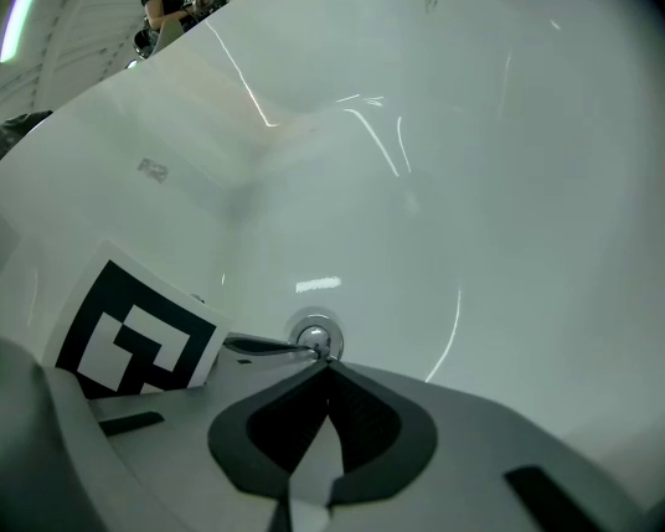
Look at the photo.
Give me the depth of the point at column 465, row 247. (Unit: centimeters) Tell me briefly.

Its depth is about 17 cm.

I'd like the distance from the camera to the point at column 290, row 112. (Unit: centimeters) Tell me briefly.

I'd say 50 cm.

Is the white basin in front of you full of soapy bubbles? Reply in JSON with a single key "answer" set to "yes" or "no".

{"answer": "no"}

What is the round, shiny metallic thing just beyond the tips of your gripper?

It looks like the drain of the basin, with a metal stopper in it.

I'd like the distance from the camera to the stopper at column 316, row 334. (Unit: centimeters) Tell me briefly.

Approximately 20 cm.

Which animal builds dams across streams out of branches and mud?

The beaver

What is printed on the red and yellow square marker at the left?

The square marker is actually black and white, and it has a blocky geometric pattern printed on it.

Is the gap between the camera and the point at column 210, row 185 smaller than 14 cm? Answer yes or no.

No

